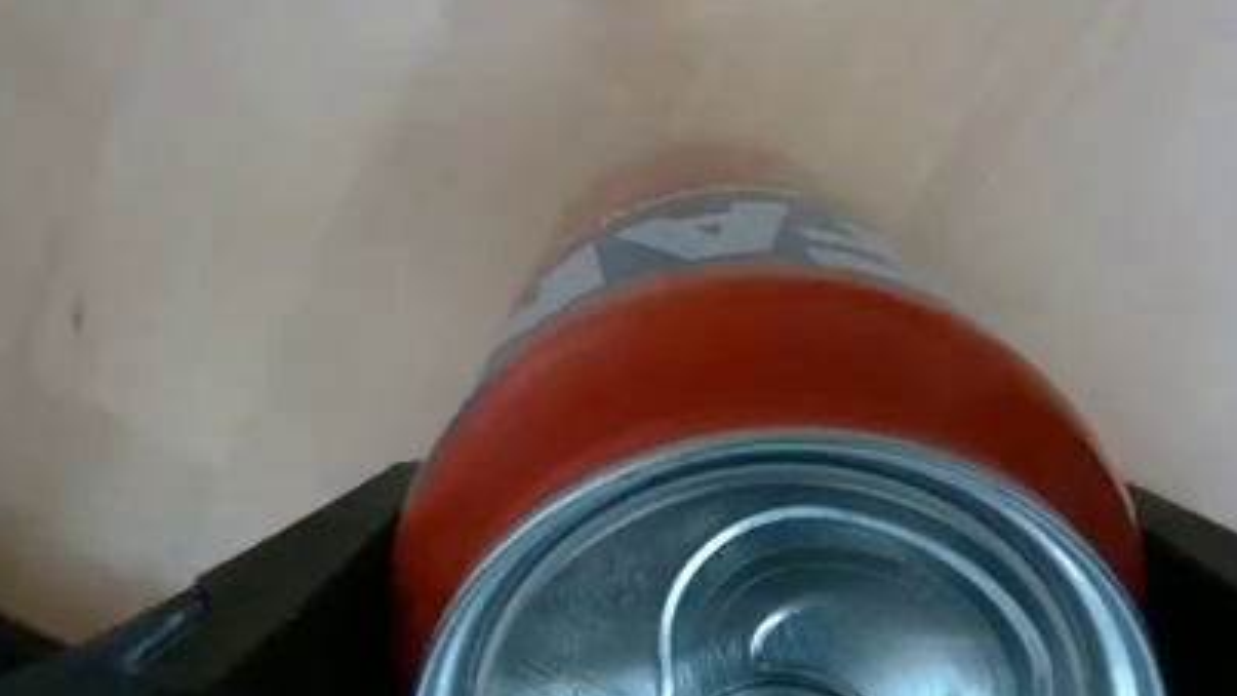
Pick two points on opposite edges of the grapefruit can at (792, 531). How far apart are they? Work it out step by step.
Actual size ≈ 6.2 cm
Endpoints: (398, 531), (1136, 531)
Apparent size = 1136 - 398 = 738 px
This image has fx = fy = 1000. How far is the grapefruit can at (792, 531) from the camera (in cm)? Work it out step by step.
Depth = focal length × actual size / apparent size = 1000 × 6.2 / 738 = 8.4 cm
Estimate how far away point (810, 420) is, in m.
0.077
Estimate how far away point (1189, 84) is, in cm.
18.5
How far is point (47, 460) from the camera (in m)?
0.216
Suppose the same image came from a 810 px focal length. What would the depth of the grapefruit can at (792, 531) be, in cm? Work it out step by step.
Depth = focal length × actual size / apparent size = 810 × 6.2 / 738 = 6.8 cm
